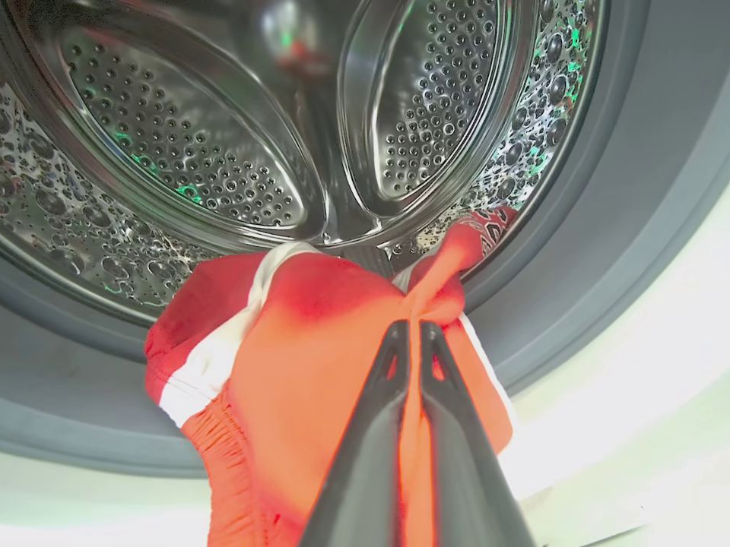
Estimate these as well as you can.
How far from the camera would you say the spot at [176, 81] is? Give it in cm. Tell me briefly.

Close to 42.2 cm.

Of the spot at [326, 96] and the spot at [623, 61], is the latter farther from the camera? (yes/no)

no

What distance is the spot at [619, 245] from the camera at? Give it in cm. Tell me briefly.

Around 14.2 cm.

